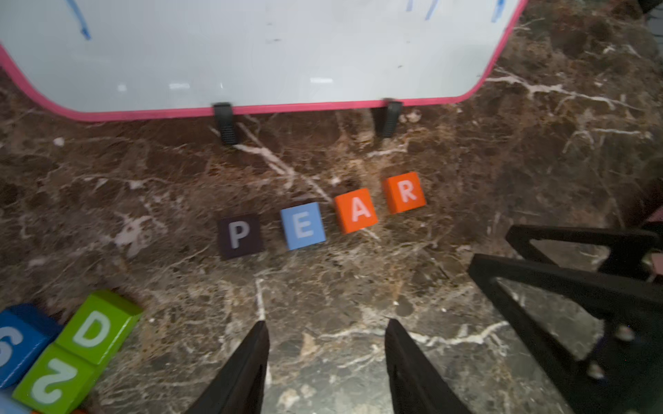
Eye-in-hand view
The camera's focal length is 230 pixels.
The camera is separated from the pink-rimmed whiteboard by 141 millimeters.
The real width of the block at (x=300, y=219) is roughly 30 millimeters.
